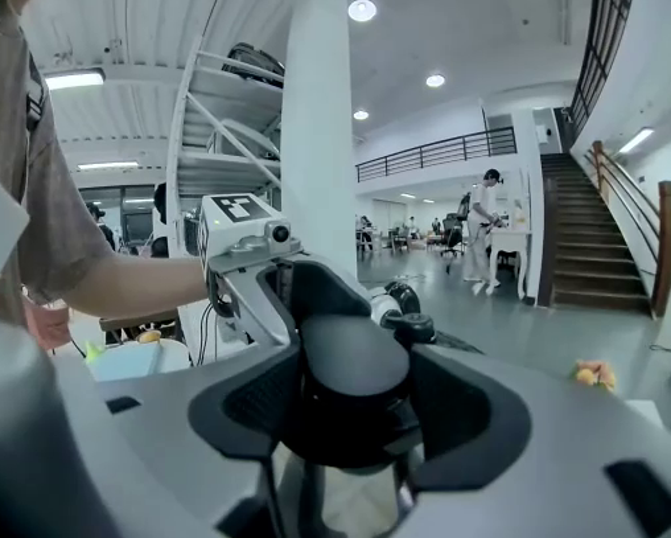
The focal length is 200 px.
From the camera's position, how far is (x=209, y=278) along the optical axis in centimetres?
17.5

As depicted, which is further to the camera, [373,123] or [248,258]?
[373,123]

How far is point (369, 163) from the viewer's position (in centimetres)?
680.9

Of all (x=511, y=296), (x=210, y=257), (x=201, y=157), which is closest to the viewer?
(x=210, y=257)

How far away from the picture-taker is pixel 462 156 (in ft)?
15.599

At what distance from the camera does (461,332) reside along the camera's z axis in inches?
55.58

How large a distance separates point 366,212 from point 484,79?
5791 millimetres

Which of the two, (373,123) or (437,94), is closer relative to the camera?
(437,94)

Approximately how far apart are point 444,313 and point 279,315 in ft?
6.634

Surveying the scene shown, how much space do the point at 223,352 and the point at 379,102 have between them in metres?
7.730

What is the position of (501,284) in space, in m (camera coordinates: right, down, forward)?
(2.238, 0.271, 2.194)

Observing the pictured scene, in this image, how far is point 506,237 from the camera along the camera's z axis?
1.733 metres

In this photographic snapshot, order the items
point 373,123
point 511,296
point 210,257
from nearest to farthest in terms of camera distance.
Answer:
point 210,257
point 511,296
point 373,123

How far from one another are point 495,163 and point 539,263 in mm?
4529

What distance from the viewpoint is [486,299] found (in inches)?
74.74

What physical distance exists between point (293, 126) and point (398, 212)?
21.968 ft

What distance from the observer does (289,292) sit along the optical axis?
204mm

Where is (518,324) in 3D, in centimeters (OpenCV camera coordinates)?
(154.8, 52.6, 129.6)

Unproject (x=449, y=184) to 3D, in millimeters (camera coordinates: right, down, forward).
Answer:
(3639, -2666, 5375)

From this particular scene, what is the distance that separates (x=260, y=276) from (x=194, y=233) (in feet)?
2.657

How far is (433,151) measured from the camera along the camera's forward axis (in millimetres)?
5255

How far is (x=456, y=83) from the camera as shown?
145.67 inches

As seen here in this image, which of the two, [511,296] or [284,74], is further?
[511,296]
